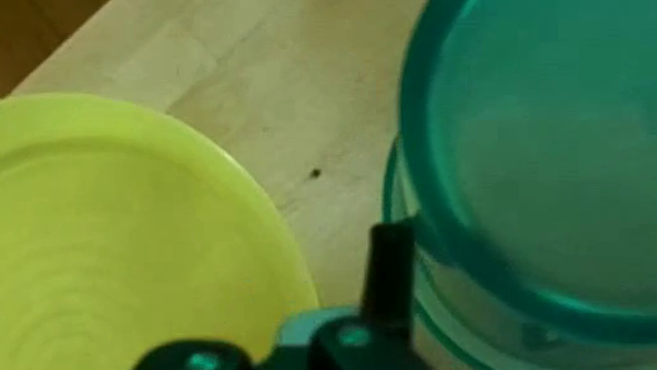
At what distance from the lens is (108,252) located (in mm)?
315

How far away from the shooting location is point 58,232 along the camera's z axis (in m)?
0.321

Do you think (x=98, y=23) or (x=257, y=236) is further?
(x=98, y=23)

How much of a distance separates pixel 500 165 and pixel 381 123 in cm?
15.1

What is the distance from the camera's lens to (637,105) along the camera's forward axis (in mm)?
143

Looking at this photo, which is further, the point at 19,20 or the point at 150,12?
the point at 19,20

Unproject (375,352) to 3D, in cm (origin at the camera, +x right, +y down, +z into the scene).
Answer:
(0.6, 2.1, 11.8)

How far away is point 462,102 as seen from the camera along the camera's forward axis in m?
0.149

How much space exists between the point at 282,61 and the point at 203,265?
0.234ft

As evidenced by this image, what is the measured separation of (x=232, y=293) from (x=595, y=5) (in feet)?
0.603

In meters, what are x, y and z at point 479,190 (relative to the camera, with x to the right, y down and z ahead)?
(0.024, 0.001, 0.147)

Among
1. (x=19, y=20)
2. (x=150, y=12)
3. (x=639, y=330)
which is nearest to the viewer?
(x=639, y=330)

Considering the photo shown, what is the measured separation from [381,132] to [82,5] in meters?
1.166

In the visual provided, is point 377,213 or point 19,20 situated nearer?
point 377,213

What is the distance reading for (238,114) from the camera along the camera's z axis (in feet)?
1.016

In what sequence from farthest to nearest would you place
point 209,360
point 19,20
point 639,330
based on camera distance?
point 19,20, point 639,330, point 209,360

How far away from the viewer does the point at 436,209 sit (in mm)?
147

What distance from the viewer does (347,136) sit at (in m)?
0.299

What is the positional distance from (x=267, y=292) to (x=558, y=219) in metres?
0.168

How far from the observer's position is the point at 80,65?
0.327m

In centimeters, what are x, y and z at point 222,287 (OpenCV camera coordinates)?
(-3.4, 3.3, 30.4)

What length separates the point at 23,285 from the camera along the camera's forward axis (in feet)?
1.058

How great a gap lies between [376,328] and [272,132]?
0.618 ft
